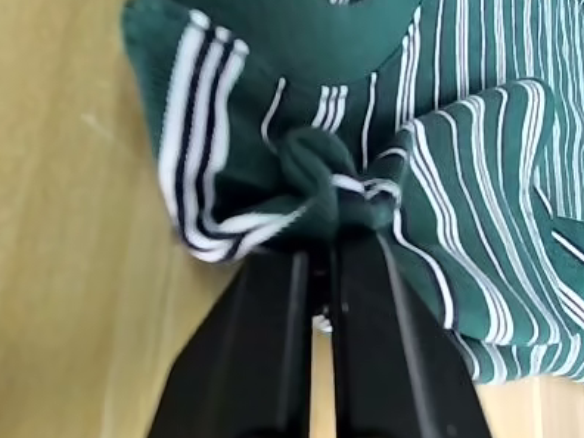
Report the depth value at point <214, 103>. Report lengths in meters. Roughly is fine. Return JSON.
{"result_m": 0.09}
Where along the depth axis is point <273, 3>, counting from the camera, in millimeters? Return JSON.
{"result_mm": 104}
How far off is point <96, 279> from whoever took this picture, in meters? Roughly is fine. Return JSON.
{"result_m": 0.09}
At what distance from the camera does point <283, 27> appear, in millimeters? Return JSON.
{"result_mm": 106}
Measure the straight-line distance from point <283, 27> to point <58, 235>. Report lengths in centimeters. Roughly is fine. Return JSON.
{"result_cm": 7}
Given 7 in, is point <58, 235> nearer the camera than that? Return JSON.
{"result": true}
